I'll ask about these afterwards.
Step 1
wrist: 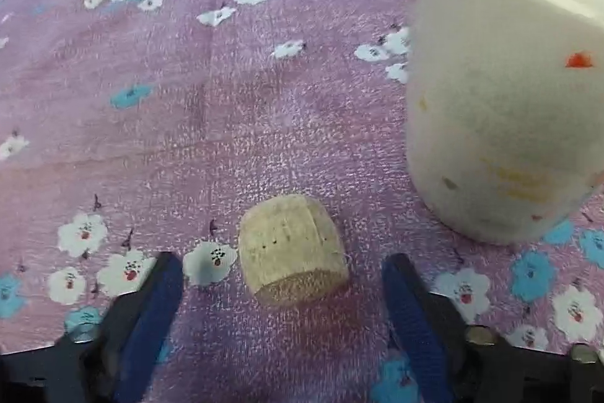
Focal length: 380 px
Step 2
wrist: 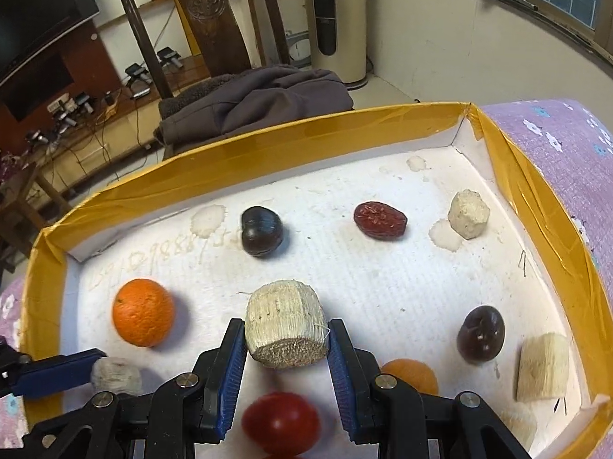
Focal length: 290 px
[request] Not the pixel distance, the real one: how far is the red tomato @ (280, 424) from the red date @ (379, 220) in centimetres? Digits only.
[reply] 10.8
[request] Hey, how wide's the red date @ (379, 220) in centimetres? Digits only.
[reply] 2.0
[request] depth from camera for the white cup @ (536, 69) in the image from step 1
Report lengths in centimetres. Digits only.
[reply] 6.3
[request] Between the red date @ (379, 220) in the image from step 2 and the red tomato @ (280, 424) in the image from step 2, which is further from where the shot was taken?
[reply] red date
